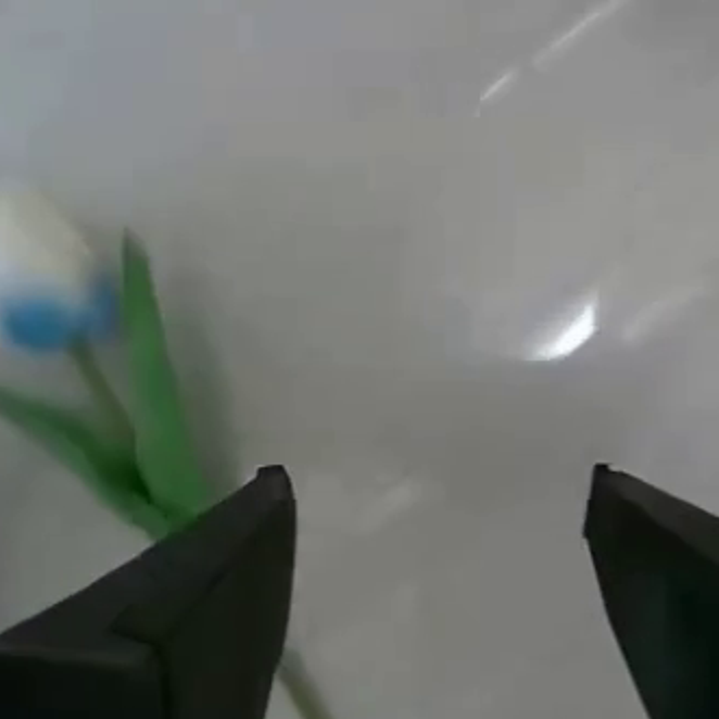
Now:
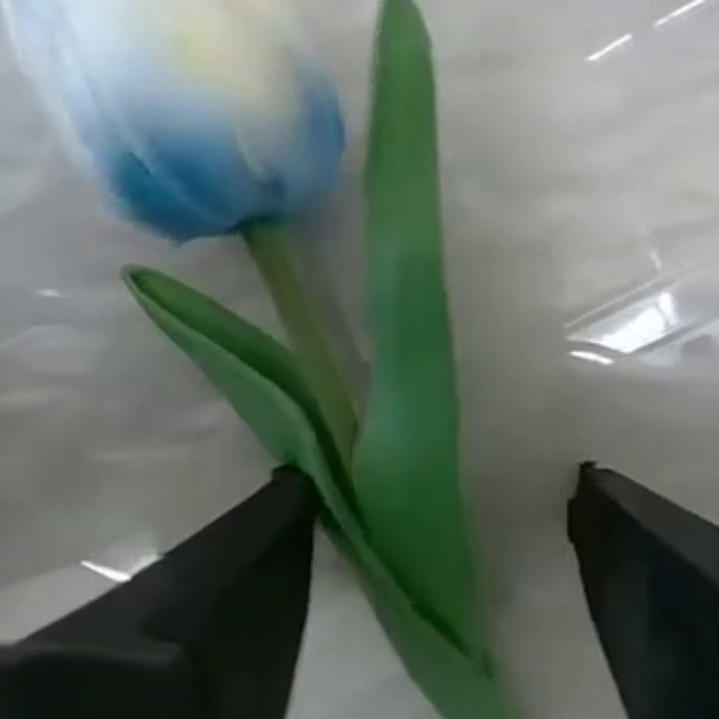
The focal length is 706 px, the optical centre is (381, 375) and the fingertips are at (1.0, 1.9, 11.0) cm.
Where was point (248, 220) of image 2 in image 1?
[75, 343]
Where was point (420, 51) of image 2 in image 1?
[142, 268]
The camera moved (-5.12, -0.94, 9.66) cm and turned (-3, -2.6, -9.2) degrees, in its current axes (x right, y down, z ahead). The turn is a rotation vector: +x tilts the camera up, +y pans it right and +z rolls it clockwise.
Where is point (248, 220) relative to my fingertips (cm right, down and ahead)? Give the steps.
Match in image 1: (75, 343)
Lens distortion: small
Without the rotation = (75, 343) rotated by (3, 2.6, 9.2) degrees = (122, 261)
Parallax in x = 122 − 248 = -126 px
Pixels from centre = 122 − 381 = -259 px
Depth = (focal length × move right − pixels from centre × move ahead) / parallax = (706 × (-5.12) − (-259) × 9.66) / (-126) = (-3614.72 − (-2501.94)) / (-126) = -1112.78 / (-126) = 8.8 cm
Right of the camera = (x − centre x) × depth / focal length = (248 − 381) × 8.8 / 706 = -1.7 cm
Down from the camera = (y − centre y) × depth / focal length = (220 − 375) × 8.8 / 706 = -1.9 cm
Offset = (right, down, depth) − fingertips = (-1.7, -1.9, 8.8) − (1.0, 1.9, 11.0) = (-2.7, -3.8, -2.2) cm
Between the fingers? no
